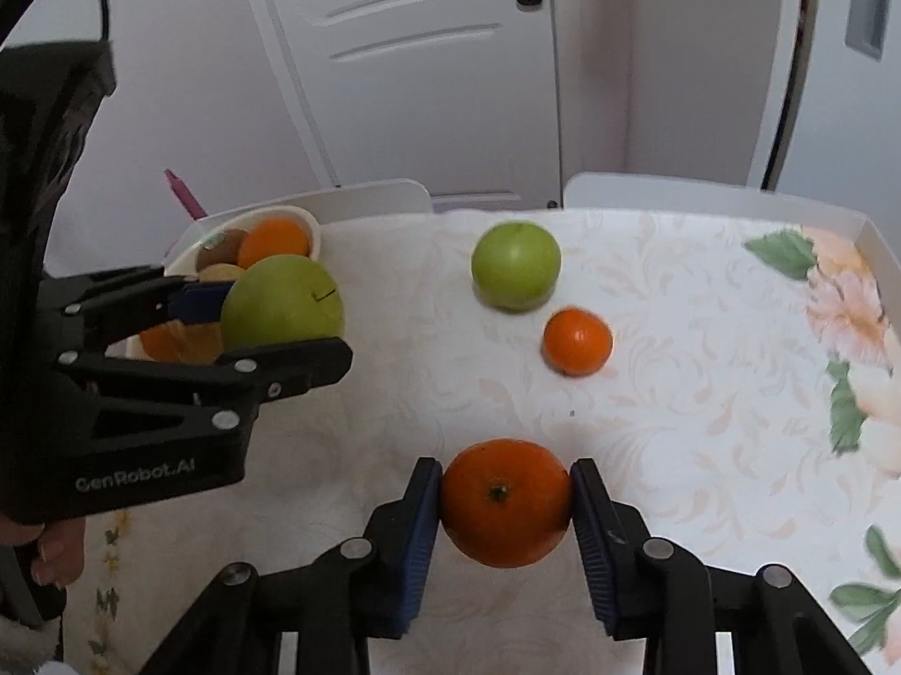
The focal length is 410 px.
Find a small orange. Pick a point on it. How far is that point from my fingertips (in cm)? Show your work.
Where the fingertips would meet: at (506, 480), depth ~ 12.9 cm
Small orange: at (576, 341), depth ~ 19.7 cm
Ahead = object depth - fingertip depth = 19.7 - 12.9 = 6.8 cm
Right of the fingertips ~ 3.5 cm
Down from the fingertips ~ -4.9 cm
Total distance = sqrt(ahead**2 + right**2 + down**2) = sqrt(6.8**2 + 3.5**2 + (-4.9)**2) = 9.1 cm
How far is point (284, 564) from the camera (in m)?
0.170
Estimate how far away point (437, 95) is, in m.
0.940
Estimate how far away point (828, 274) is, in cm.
23.7
